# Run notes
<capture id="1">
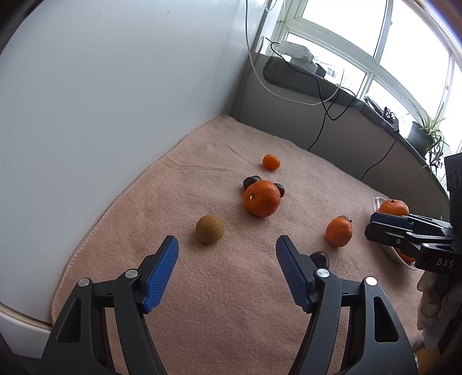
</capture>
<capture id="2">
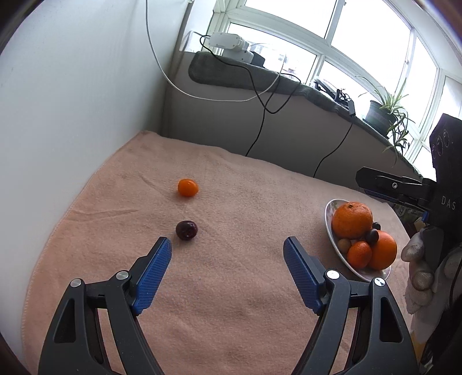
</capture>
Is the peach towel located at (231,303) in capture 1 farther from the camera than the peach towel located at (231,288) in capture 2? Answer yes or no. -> no
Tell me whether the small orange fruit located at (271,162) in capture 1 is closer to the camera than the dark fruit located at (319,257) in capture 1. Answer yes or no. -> no
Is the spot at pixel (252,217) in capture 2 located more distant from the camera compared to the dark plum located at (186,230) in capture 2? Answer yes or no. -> yes
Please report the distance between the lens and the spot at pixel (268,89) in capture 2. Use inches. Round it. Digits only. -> 16
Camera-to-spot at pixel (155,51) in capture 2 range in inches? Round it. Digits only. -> 10
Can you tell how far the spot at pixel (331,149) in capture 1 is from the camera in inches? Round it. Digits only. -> 19
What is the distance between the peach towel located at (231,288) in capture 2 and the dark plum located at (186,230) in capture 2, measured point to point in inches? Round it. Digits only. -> 3
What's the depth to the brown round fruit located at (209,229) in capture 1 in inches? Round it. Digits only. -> 6
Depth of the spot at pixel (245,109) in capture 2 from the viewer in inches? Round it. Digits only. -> 17
